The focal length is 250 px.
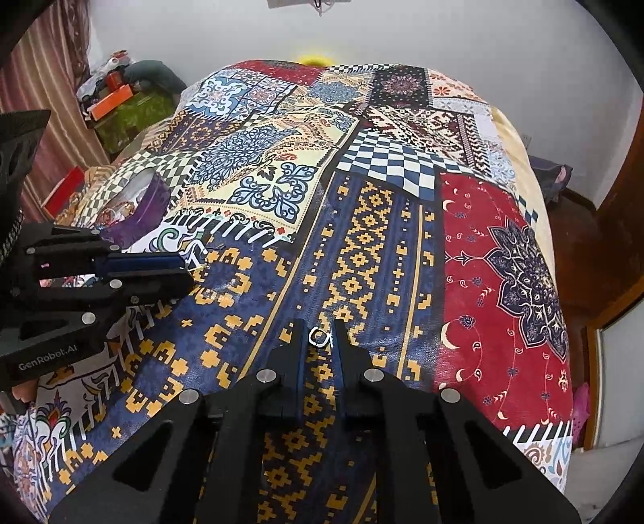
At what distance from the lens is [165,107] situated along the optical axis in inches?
47.28

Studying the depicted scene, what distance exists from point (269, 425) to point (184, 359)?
0.196 ft

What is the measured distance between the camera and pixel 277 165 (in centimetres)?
17.8

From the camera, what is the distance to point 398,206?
17.3 cm

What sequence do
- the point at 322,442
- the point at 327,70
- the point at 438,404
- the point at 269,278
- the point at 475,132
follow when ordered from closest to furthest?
the point at 438,404 → the point at 322,442 → the point at 269,278 → the point at 475,132 → the point at 327,70

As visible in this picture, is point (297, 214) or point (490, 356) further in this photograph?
point (297, 214)

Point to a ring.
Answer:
[319,336]

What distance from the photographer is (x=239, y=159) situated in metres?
0.24

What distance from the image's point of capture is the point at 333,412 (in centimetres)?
9.2

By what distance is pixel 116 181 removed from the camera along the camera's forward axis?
0.28 m

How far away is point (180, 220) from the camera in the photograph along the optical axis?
16.4cm

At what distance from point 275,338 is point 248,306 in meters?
0.02

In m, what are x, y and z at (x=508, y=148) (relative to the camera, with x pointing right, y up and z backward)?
(0.343, 0.207, -0.300)

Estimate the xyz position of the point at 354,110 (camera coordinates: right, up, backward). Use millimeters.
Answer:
(58, 221, -300)

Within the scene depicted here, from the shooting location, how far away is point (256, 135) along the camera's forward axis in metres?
0.28

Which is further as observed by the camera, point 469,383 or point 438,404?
point 469,383

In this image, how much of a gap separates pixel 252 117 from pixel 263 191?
35.2cm
